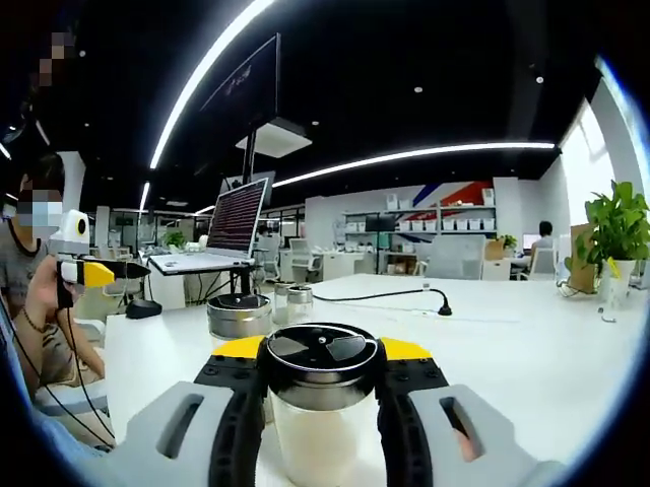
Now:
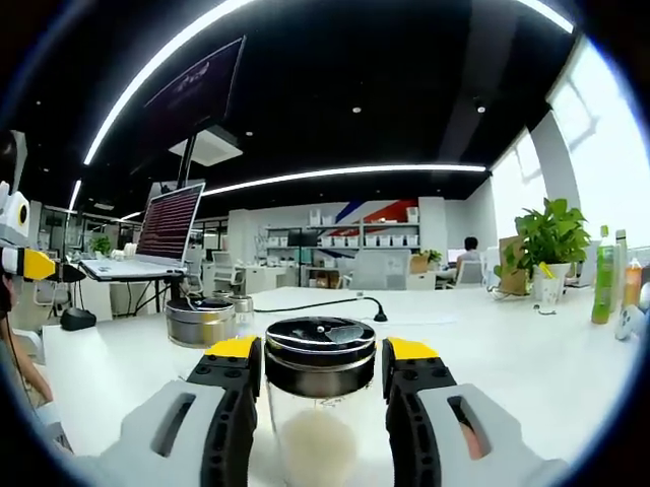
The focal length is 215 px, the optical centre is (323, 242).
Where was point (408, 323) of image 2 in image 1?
[472, 318]
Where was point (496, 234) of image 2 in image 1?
[569, 220]
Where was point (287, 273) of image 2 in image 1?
[365, 258]
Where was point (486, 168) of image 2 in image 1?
[555, 145]
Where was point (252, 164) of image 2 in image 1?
[322, 153]
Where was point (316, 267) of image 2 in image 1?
[394, 252]
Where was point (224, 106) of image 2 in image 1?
[274, 102]
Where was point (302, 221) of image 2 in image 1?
[379, 206]
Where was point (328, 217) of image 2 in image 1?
[405, 201]
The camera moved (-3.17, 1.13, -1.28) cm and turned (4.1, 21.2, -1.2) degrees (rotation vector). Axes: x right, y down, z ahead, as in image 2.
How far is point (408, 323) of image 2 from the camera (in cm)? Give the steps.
Match in image 1: (472, 318)
Lens distortion: too large to triangulate
Estimated depth ≈ 48.1 cm
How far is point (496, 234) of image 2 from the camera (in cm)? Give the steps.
Match in image 1: (569, 220)
Lens distortion: too large to triangulate
Estimated depth ≈ 313.3 cm
